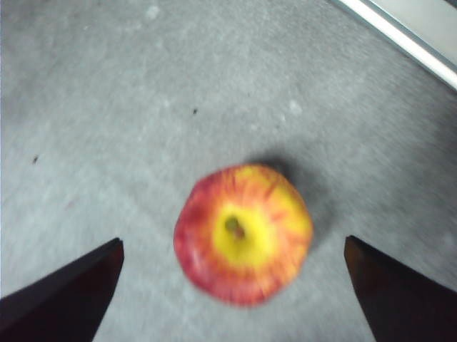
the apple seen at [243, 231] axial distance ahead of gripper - 3 cm
